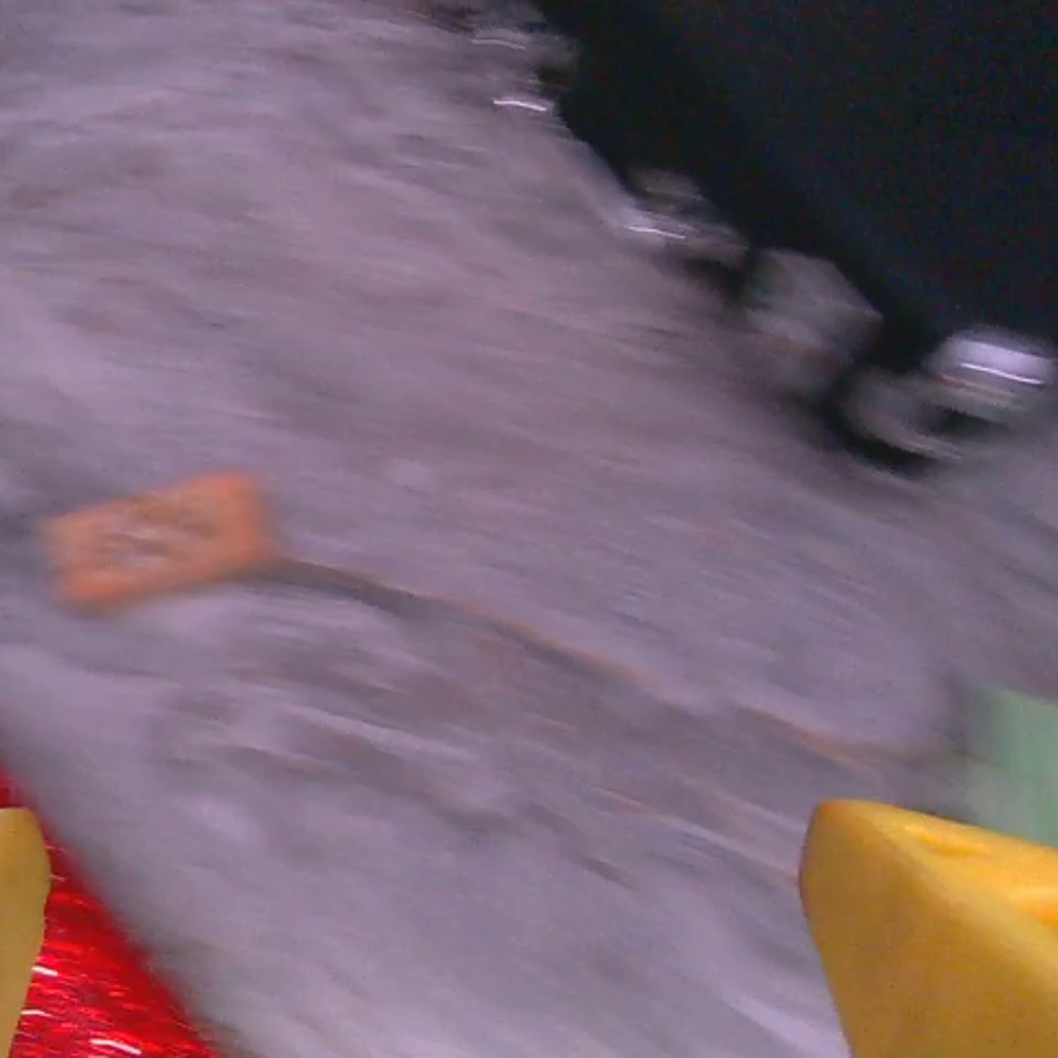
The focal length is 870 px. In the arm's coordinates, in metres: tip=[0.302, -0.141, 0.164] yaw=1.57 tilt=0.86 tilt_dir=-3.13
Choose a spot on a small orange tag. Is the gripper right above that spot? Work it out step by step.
Small orange tag: at (155, 536)
Going straight down, the gripper lands at: (427, 888)
Error right in the picture: about -0.080 m
Error up in the picture: about 0.097 m
Picture right, in the arm's axes = (cos(yaw), sin(yaw)) = (cos(1.57), sin(1.57)) = (0.001, 1.000)
Picture up, in the arm's axes = (-sin(yaw), cos(yaw)) = (-1.000, 0.001)
Move = error right * picture right + error up * picture up = -0.080 * (0.001, 1.000) + 0.097 * (-1.000, 0.001) = (-0.097, -0.080) m
New position = tip + move = (0.302, -0.141) + (-0.097, -0.080) = (0.205, -0.221) m
Length of the move = sqrt((-0.097)^2 + (-0.080)^2) = 0.126 m
Lined up (within 0.02 m)? 0.126 >= 0.02, so no
